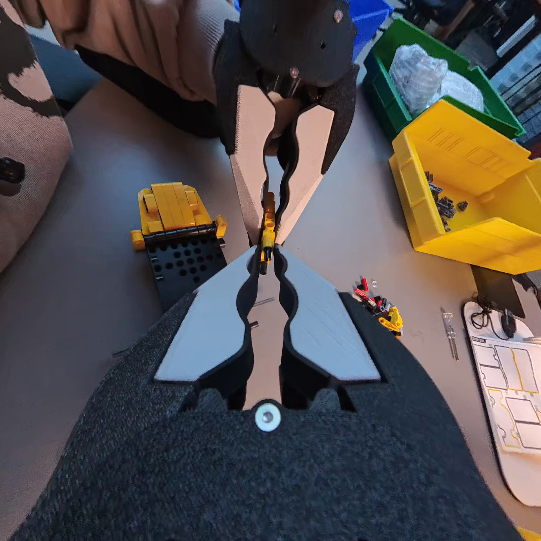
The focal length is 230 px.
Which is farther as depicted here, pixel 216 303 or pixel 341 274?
pixel 341 274

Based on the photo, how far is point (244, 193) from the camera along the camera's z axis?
0.501 ft

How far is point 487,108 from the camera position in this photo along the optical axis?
51.3 cm

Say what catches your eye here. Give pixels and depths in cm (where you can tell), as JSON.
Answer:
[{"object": "yellow hinged block", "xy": [173, 208], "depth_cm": 18.2}, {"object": "short black plastic pin", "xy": [264, 264]}]

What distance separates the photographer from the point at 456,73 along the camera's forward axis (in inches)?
20.96

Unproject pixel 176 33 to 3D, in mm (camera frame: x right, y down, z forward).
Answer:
(-89, -224, 215)

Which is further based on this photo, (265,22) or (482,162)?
(482,162)

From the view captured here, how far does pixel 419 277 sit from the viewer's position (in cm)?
32.4

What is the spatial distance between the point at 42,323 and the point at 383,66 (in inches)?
24.98

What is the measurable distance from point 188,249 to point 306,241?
0.459ft

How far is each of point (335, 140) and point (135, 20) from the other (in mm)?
231

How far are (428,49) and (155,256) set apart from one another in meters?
0.684

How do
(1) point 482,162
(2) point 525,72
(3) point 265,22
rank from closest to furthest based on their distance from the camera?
1. (3) point 265,22
2. (1) point 482,162
3. (2) point 525,72

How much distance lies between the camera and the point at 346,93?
15.2 centimetres

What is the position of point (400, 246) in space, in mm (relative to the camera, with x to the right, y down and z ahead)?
(192, -35, 334)

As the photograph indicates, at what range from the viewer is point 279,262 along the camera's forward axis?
0.403 feet

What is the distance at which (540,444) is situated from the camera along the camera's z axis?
0.264 metres

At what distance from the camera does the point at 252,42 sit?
0.132 meters
